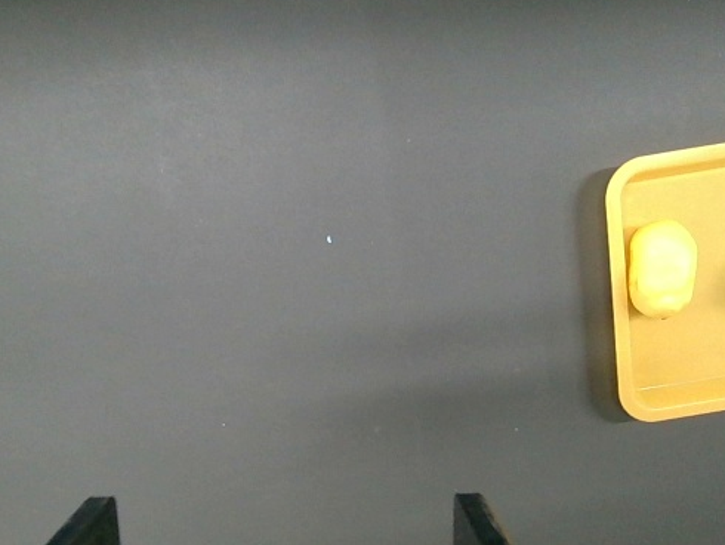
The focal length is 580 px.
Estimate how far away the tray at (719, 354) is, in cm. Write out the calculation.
Real size ≈ 26.3 cm
Edge pixels: (699, 148), (699, 413)
Size in the image = 413 − 148 = 265 px
Depth = focal length × real size ÷ size in the image = 580 × 26.3 ÷ 265 = 57.6 cm
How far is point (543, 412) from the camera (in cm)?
60.2
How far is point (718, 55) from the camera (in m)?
0.54
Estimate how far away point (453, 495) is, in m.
0.62
